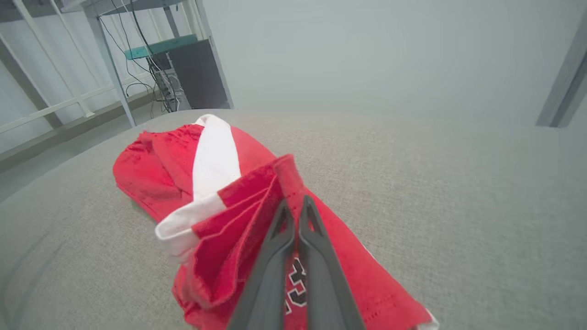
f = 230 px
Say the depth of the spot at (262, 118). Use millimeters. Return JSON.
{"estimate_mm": 432}
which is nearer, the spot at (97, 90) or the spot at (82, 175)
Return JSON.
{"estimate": "spot at (82, 175)"}
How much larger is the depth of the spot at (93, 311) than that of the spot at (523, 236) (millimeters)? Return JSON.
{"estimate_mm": 25}
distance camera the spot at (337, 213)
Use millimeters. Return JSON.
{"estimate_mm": 203}
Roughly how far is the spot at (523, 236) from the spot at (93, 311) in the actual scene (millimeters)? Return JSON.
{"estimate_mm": 345}
